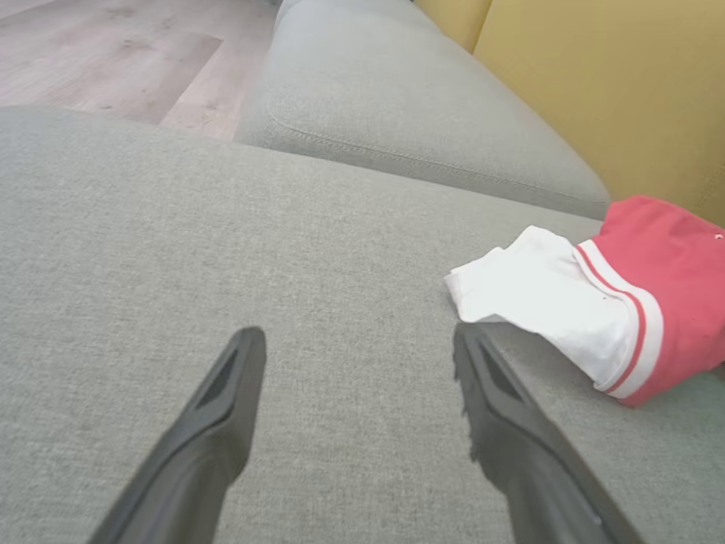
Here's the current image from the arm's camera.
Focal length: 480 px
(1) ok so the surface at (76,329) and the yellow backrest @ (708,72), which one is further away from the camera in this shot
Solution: The yellow backrest @ (708,72)
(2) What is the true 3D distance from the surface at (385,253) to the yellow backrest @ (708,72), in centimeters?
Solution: ~63 cm
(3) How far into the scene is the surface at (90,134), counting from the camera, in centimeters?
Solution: ~38 cm
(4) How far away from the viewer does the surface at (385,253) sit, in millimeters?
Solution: ~316 mm
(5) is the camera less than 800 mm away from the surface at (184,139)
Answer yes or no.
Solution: Yes
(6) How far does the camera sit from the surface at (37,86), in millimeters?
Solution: ~1306 mm
